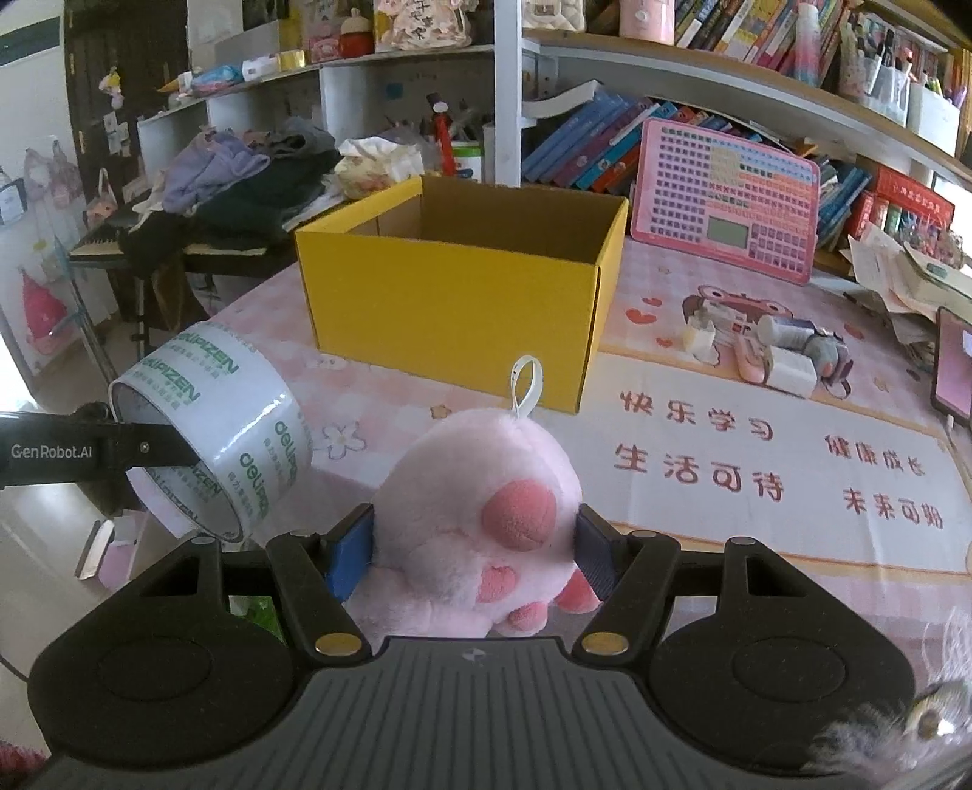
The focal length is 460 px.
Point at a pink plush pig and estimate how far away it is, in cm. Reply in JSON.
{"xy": [477, 508], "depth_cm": 11.2}
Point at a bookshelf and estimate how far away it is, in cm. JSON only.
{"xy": [788, 113], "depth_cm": 57.5}
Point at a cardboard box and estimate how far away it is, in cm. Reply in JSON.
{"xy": [433, 278], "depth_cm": 30.3}
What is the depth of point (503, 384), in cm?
33.7
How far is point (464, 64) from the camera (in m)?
0.821
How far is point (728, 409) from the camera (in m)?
0.340
